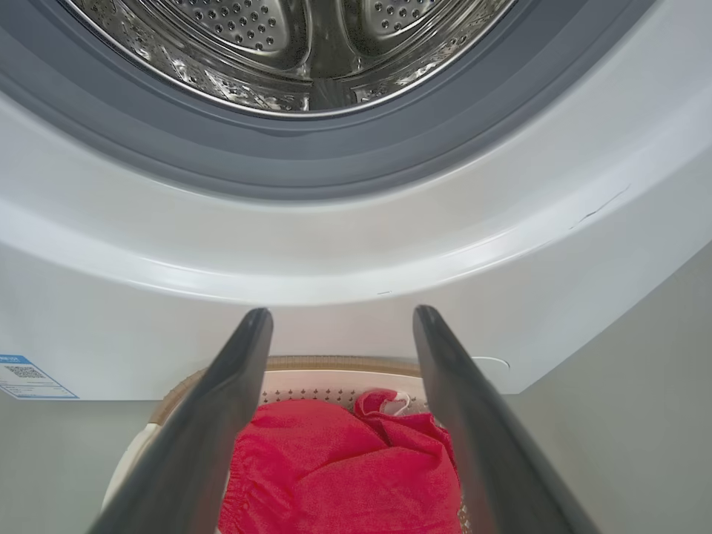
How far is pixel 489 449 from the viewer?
0.068m

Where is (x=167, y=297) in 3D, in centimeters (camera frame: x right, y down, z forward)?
(-12.3, 2.0, 23.1)

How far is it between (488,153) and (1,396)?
491mm

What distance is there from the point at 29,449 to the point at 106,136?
0.332 m

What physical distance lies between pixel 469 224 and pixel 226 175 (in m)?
0.142

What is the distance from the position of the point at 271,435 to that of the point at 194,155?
21.3cm

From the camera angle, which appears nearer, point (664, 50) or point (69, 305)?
point (664, 50)

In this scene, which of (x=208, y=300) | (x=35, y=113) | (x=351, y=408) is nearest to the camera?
(x=35, y=113)

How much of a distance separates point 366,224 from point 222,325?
0.416 ft

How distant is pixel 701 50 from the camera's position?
0.555 ft

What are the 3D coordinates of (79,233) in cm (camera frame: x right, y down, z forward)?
(-16.0, -2.0, 20.1)

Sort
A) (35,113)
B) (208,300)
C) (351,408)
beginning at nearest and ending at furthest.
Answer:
(35,113) < (208,300) < (351,408)

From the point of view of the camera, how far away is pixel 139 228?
0.681ft

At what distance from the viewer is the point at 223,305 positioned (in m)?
0.236

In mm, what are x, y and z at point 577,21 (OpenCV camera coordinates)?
(98, -109, 163)

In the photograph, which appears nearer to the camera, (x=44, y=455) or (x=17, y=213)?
(x=17, y=213)

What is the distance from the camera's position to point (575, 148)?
0.203 meters

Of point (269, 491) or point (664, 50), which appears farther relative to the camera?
point (269, 491)

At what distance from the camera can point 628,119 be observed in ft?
0.631

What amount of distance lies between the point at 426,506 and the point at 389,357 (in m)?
0.113

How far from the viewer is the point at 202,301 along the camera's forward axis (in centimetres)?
23.4

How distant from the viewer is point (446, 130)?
200 millimetres

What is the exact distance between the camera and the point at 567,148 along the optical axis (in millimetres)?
202
